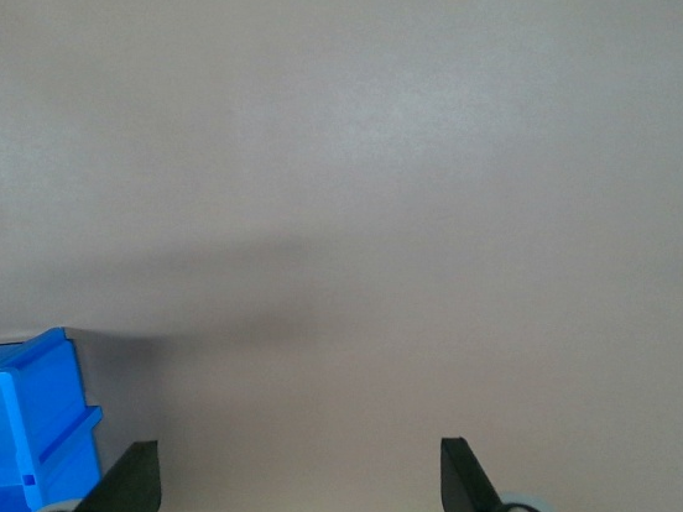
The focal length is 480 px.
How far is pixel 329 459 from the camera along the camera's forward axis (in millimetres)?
652

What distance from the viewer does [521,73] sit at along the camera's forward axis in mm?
570

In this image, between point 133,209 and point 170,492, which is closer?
point 133,209

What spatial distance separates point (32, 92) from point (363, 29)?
0.399m

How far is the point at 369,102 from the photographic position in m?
0.573

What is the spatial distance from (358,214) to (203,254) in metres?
0.201

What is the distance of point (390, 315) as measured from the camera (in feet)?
2.029

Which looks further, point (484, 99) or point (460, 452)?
point (484, 99)

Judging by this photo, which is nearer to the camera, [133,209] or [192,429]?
[133,209]

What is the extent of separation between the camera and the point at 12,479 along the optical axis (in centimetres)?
64.0

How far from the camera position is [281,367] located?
2.064 ft

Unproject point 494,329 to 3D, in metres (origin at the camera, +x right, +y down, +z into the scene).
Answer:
(0.198, 0.096, 0.623)

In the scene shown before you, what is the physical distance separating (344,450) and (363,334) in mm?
170

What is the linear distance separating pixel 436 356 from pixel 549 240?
0.206m

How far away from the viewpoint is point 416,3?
0.555 m

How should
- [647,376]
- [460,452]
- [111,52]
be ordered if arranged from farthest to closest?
[647,376], [111,52], [460,452]

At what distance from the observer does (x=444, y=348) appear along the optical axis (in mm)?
626

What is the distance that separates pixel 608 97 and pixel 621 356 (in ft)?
1.086

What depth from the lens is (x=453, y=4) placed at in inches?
21.89

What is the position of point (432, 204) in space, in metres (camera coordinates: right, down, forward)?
(0.111, -0.063, 0.595)

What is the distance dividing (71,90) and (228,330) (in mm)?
346

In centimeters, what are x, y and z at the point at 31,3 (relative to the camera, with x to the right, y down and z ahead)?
(-35.7, -29.1, 55.0)

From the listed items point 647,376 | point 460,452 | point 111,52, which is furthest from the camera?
point 647,376
